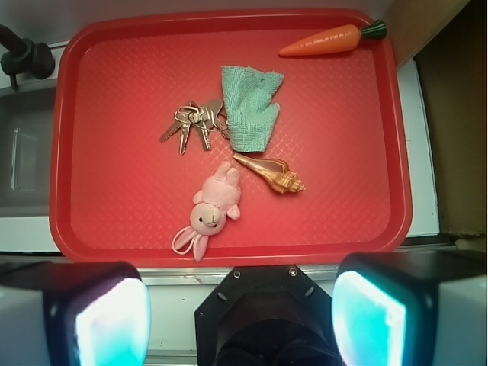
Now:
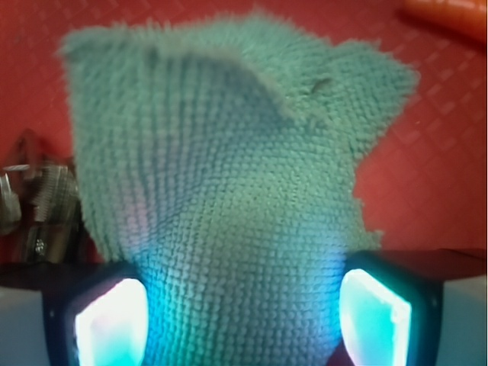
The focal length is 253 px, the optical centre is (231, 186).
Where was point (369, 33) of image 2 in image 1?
[272, 62]
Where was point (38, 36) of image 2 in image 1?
[186, 75]
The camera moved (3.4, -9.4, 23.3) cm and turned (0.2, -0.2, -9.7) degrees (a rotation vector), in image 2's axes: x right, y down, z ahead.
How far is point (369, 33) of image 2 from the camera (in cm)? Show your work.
Same point in image 1: (272, 62)
Lens distortion: too large to triangulate
Estimated depth ≈ 7.2 cm
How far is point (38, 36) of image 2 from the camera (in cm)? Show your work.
Same point in image 1: (186, 75)
Lens distortion: too large to triangulate
Estimated depth ≈ 7.5 cm
